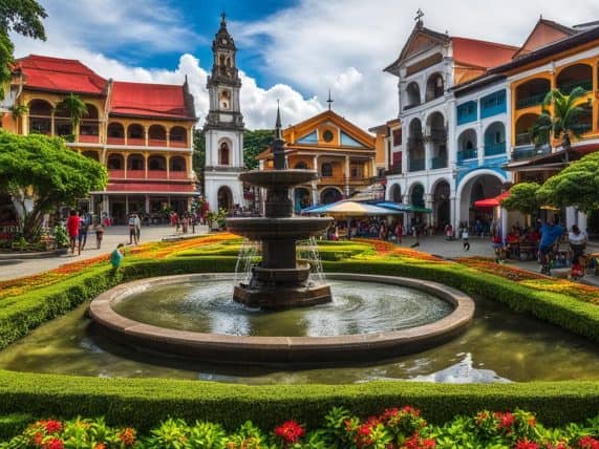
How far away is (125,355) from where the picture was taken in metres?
7.02

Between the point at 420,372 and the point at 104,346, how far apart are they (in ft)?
15.0

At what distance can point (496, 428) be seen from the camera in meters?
4.16

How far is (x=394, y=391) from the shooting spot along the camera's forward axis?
4.47 metres

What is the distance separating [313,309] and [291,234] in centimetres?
149

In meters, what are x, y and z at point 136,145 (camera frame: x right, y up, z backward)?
(-15.01, 7.31, -46.05)

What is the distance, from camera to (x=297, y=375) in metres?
6.16

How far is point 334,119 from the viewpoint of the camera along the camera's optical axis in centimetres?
5271

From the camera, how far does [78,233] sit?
20639 mm

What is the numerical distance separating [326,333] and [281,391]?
10.8 feet

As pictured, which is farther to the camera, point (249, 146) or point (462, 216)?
point (249, 146)

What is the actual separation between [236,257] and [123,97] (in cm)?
3995

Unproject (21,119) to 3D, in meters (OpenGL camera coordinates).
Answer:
(-21.73, 8.24, -38.95)

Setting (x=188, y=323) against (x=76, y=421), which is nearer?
(x=76, y=421)

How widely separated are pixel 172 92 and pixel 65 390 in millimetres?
50471

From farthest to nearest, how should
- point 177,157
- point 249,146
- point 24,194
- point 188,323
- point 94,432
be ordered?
point 249,146 > point 177,157 > point 24,194 > point 188,323 > point 94,432

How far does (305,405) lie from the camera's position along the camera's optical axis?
171 inches

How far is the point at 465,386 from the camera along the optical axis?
15.1 feet

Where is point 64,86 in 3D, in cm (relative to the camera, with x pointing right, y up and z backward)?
(-2018, 1184, -4280)

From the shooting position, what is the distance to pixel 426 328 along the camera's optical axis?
721cm

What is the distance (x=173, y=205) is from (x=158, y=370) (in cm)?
4235

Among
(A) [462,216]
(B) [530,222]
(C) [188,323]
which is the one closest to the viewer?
(C) [188,323]

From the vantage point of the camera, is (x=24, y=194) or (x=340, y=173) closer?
(x=24, y=194)
